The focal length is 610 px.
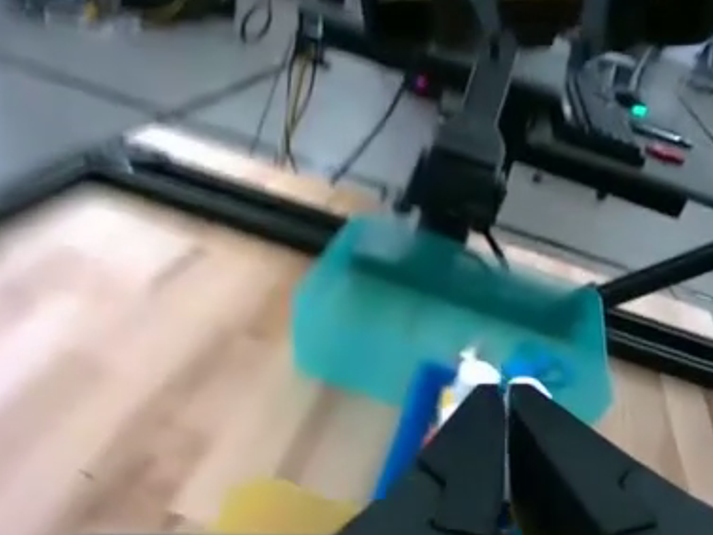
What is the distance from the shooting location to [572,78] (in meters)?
1.139

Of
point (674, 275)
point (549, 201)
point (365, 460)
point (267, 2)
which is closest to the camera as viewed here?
point (365, 460)

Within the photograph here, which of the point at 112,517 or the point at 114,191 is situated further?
the point at 114,191

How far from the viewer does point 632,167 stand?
3.216 feet

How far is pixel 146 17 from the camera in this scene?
457.4cm

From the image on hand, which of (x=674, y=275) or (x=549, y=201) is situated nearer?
(x=674, y=275)

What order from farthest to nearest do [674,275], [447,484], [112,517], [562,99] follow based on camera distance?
[562,99]
[674,275]
[112,517]
[447,484]

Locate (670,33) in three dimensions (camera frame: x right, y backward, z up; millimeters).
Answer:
(165, -306, 124)

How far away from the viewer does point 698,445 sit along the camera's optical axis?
1.661ft

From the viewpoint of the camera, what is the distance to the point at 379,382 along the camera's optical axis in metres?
0.475

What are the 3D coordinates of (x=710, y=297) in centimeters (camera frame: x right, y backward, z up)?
(165.2, -264.9, -13.6)

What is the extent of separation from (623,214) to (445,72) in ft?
8.703

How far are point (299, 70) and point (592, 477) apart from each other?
1.224 m

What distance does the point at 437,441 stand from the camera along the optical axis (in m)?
0.079

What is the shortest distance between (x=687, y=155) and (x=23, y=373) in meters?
1.151

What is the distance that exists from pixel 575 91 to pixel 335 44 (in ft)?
1.480

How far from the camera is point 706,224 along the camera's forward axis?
329.2cm

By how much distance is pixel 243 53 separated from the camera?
4444 mm

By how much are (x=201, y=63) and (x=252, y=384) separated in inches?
154.09

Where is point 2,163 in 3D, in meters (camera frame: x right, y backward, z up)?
(-1.307, -2.536, 0.385)

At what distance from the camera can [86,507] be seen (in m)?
0.366

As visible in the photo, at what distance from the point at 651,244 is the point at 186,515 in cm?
307.4
